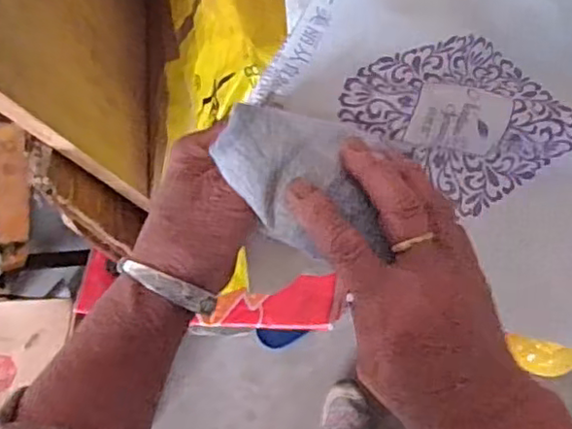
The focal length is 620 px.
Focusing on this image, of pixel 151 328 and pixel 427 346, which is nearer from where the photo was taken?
pixel 427 346

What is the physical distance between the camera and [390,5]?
1.142ft

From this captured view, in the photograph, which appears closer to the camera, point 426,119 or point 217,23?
point 426,119

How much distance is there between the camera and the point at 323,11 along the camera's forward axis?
0.329 meters

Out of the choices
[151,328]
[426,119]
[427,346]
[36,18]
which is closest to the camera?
[427,346]

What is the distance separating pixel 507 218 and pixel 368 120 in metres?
0.115

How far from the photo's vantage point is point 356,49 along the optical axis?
35.8 centimetres

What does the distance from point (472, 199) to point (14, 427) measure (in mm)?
270

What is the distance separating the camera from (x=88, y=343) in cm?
32.9

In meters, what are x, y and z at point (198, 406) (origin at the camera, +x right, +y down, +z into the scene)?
(-0.144, 0.340, 1.208)

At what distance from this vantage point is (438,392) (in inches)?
11.42

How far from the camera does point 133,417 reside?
329 mm

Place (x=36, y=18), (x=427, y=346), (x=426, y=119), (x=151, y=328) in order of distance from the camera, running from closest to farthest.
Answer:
(x=427, y=346), (x=151, y=328), (x=426, y=119), (x=36, y=18)

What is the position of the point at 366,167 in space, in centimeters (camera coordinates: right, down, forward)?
(4.2, -2.4, 31.1)

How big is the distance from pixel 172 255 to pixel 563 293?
23.6 cm

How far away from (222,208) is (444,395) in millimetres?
146

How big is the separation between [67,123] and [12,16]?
0.100 m

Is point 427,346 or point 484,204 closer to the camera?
point 427,346

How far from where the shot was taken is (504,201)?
391 mm

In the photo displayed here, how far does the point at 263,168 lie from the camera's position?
0.320 m

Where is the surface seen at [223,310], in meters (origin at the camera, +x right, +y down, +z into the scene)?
(-0.079, 0.131, 0.924)

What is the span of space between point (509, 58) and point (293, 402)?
37.37 inches

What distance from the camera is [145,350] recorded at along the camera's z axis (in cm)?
32.7
